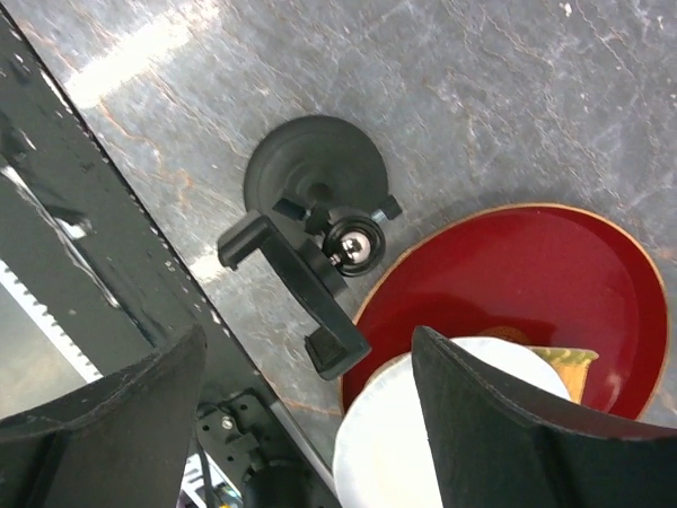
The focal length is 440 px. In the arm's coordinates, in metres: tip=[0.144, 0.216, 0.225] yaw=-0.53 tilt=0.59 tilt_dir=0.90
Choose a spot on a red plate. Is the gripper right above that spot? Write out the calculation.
Red plate: at (553, 276)
Spot straight below the gripper: (302, 305)
Offset right in the image ≈ 0.236 m
Offset up in the image ≈ -0.052 m, ignoring height (the point only appears above the landing spot because of the viewpoint)
Image right, in the arm's axes = (cos(yaw), sin(yaw)) = (cos(-0.53), sin(-0.53)) = (0.863, -0.506)
Image up, in the arm's axes = (-sin(yaw), cos(yaw)) = (0.506, 0.863)
Move = offset right × image right + offset up × image up = 0.236 × (0.863, -0.506) + (-0.052) × (0.506, 0.863) = (0.177, -0.164) m
Goal = tip + move = (0.144, 0.216) + (0.177, -0.164) = (0.321, 0.052) m
Distance to move = √(0.177² + (-0.164)²) = 0.241 m
Lined up (within 0.02 m)? 0.241 ≥ 0.02, so no
